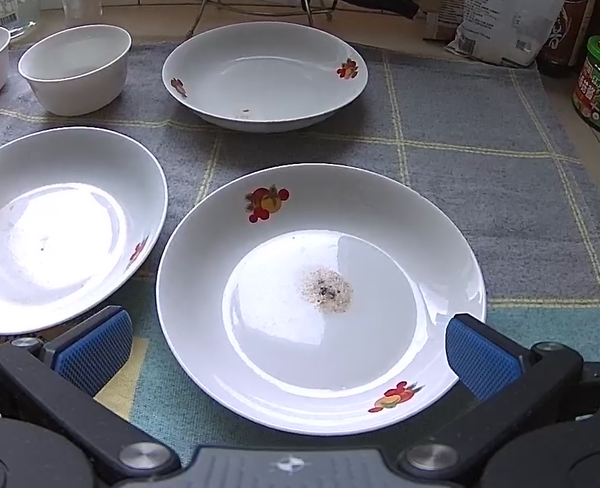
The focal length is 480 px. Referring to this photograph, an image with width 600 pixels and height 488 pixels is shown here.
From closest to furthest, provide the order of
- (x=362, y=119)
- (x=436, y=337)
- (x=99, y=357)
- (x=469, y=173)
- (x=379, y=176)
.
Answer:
(x=99, y=357), (x=436, y=337), (x=379, y=176), (x=469, y=173), (x=362, y=119)

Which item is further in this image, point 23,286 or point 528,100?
point 528,100

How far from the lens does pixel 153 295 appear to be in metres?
0.282

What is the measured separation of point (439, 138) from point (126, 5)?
458mm

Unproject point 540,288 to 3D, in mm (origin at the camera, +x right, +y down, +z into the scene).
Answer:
(162, 33, 301)

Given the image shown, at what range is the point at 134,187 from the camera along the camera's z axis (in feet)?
1.049

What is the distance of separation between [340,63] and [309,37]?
4.9 centimetres

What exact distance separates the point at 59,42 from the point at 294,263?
328mm

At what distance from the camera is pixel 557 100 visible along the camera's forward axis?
471mm

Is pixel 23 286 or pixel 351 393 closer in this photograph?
pixel 351 393

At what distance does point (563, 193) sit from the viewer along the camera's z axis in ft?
1.197

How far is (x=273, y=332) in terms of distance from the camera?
0.883 feet

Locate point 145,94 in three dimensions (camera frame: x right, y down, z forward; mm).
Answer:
(-144, -137, 425)

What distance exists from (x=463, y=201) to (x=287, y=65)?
223 mm

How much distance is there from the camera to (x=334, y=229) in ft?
1.045

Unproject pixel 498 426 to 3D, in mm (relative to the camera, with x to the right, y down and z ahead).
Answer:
(29, 27, 64)

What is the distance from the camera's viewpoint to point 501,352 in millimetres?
102

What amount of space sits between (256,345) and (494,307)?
0.150m

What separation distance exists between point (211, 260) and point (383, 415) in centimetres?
13.7

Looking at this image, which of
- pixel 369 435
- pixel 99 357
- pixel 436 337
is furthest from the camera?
pixel 436 337

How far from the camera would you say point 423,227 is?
0.984 ft

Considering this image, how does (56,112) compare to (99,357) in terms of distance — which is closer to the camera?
(99,357)

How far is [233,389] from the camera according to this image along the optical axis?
9.01 inches
